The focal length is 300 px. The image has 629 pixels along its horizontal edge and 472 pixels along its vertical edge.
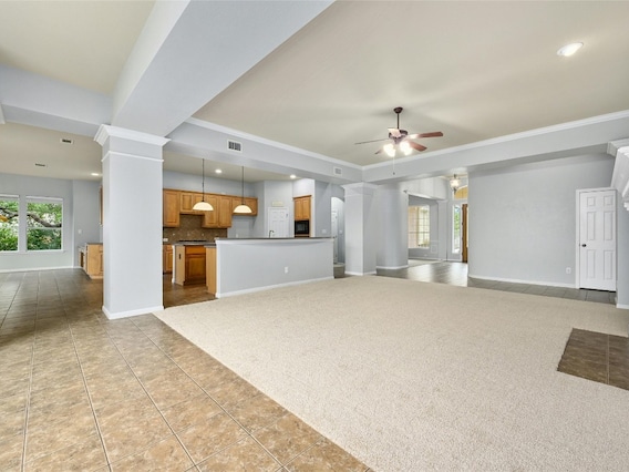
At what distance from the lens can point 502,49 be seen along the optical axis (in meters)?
2.88

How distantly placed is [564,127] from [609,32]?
256 cm

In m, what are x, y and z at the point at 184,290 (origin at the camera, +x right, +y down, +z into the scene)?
(-2.55, 1.07, 5.90)

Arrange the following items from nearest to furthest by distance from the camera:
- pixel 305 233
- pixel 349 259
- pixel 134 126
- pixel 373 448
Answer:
pixel 373 448 → pixel 134 126 → pixel 349 259 → pixel 305 233

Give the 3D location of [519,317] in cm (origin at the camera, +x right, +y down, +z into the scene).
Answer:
(267, 106, 387)

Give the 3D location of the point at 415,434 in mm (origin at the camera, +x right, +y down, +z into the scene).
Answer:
(556, 1090, 1638)

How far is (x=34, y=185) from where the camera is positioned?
28.7 feet

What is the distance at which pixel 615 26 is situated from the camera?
2575mm

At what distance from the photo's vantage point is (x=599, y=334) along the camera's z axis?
326 cm

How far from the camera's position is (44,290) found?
19.2 feet

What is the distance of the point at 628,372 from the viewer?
236 centimetres

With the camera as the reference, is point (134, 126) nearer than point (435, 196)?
Yes

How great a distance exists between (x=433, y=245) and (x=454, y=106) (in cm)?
880

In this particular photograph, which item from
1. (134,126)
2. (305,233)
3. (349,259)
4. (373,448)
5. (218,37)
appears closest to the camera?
(373,448)

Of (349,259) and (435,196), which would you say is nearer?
(349,259)

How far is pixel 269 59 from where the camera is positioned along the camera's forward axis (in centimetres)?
300

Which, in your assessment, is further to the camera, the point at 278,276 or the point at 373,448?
the point at 278,276

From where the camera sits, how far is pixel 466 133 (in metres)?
5.19

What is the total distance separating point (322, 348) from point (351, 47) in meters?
2.88

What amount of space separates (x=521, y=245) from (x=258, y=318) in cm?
609

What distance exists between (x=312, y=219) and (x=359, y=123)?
510 centimetres

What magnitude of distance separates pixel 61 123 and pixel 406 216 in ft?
28.8

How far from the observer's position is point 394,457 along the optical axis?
1478 millimetres
